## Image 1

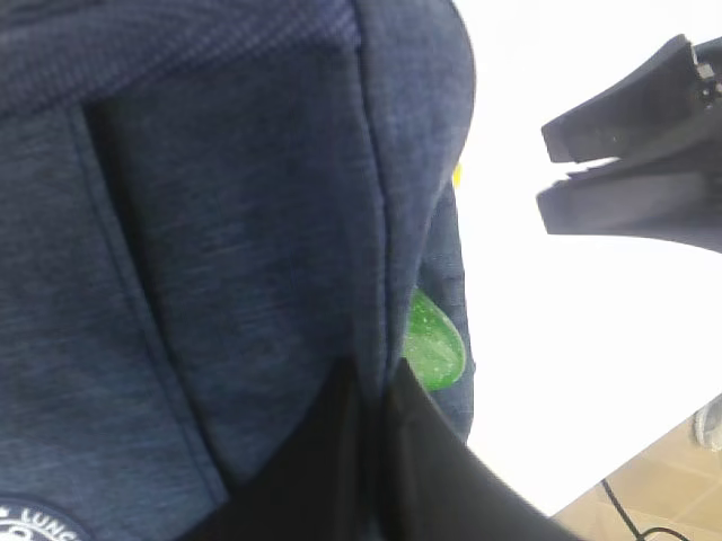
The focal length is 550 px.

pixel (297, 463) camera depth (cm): 7.9
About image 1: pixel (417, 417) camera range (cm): 9.1
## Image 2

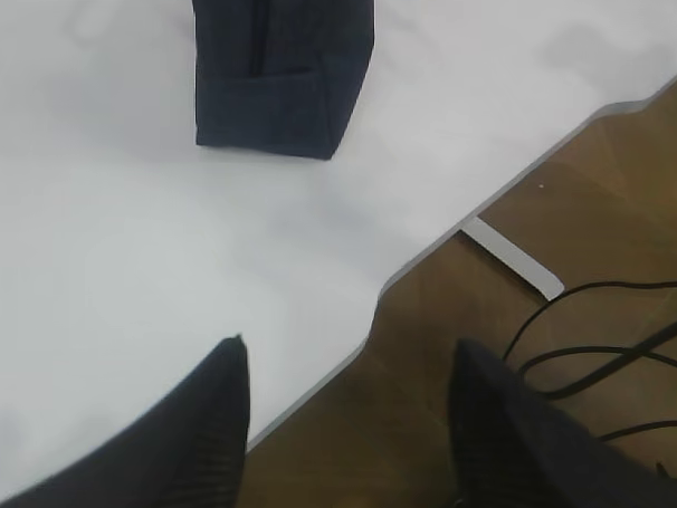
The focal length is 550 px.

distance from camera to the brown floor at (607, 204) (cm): 146.5
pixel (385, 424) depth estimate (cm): 114.9
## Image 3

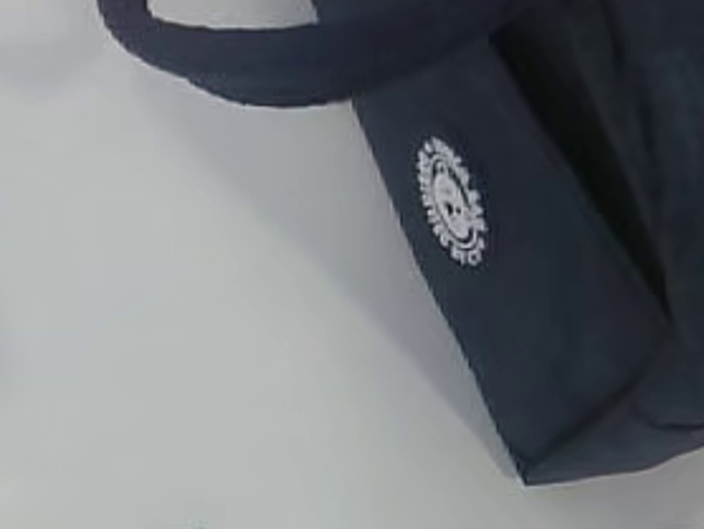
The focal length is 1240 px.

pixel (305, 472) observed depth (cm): 35.2
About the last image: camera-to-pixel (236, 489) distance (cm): 35.1
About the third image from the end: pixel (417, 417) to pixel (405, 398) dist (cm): 0.7
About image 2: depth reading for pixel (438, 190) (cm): 47.2
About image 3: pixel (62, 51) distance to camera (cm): 40.7
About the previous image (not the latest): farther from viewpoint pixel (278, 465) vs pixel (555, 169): pixel (555, 169)
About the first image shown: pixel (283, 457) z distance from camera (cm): 8.1
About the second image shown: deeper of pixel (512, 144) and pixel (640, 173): pixel (640, 173)
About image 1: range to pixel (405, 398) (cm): 9.7
